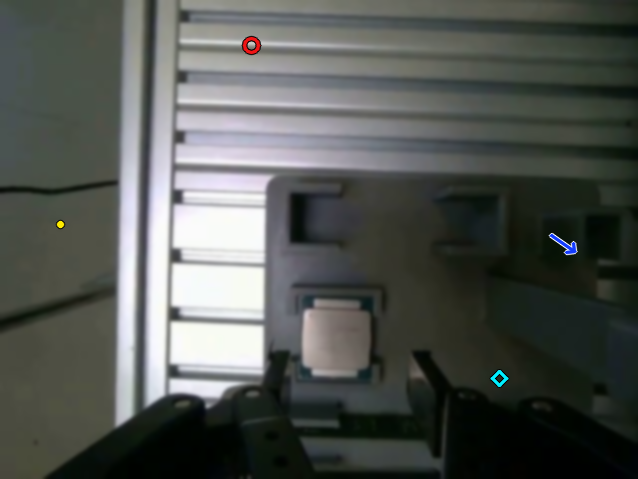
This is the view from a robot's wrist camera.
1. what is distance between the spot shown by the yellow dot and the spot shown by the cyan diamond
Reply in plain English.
I get 122.1 cm.
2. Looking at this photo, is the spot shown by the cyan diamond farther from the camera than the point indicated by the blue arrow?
Yes.
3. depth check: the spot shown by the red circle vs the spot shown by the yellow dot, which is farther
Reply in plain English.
Farther: the spot shown by the yellow dot
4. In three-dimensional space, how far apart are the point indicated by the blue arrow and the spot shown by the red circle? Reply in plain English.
I get 23.6 cm.
